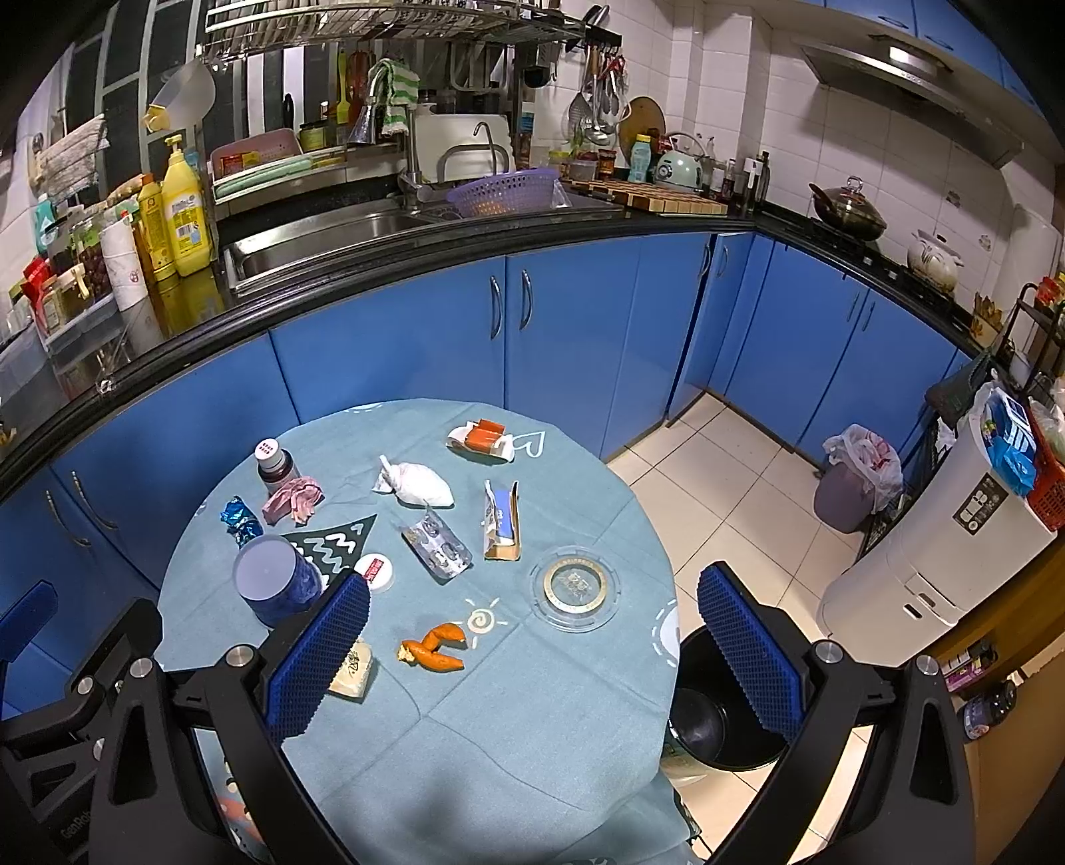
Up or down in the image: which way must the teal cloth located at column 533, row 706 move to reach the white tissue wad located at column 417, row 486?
up

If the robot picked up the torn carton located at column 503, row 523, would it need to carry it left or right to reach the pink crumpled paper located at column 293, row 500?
left

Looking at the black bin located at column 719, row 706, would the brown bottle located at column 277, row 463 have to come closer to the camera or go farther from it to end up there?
farther

